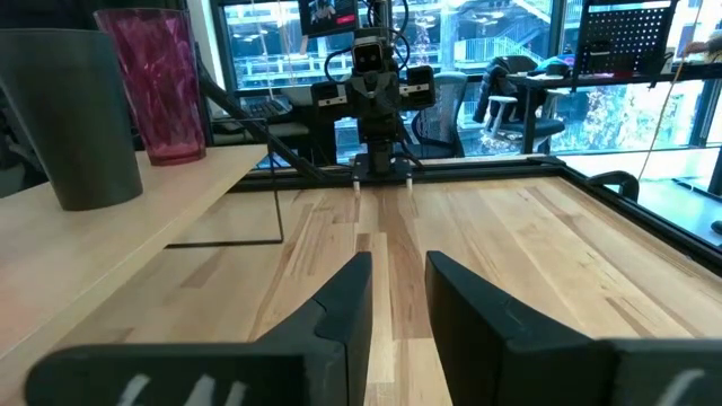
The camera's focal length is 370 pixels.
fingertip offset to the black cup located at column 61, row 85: left: 22.2 cm / up: 4.5 cm / forward: 16.6 cm
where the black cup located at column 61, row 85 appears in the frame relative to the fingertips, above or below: above
